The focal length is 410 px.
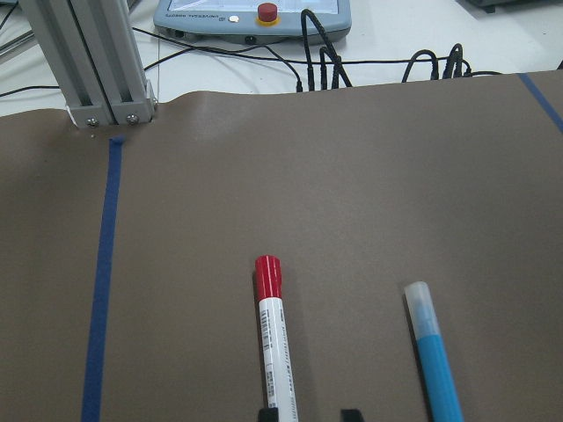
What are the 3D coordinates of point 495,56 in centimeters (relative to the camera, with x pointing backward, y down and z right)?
(-62.2, -23.9, 32.7)

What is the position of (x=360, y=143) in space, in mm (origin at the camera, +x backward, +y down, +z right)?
(-359, -61, 69)

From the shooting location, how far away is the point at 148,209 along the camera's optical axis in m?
0.31

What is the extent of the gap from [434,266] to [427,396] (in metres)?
0.09

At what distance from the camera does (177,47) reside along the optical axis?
24.39 inches

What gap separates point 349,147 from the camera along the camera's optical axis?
356 millimetres

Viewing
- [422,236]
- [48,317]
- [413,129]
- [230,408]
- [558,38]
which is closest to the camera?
[230,408]

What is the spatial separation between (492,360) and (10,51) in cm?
66.0

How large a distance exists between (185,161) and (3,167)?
0.485 ft

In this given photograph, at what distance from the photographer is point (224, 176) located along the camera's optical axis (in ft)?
1.09

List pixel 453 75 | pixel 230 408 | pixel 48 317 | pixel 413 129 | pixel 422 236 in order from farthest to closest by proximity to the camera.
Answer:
1. pixel 453 75
2. pixel 413 129
3. pixel 422 236
4. pixel 48 317
5. pixel 230 408

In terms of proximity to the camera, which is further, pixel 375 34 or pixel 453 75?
pixel 375 34

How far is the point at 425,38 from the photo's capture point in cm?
64.7

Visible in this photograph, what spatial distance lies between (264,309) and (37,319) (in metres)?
0.14

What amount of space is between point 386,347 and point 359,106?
22.9cm

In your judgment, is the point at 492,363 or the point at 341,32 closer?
the point at 492,363

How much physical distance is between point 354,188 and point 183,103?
176mm

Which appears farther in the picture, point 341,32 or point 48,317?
point 341,32

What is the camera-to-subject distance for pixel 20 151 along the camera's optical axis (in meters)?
0.34

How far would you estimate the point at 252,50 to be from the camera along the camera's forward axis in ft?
2.02

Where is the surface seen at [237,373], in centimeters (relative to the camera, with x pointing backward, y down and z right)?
(-24.3, 9.6, -2.6)

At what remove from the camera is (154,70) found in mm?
586

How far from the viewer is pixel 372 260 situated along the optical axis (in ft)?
0.95
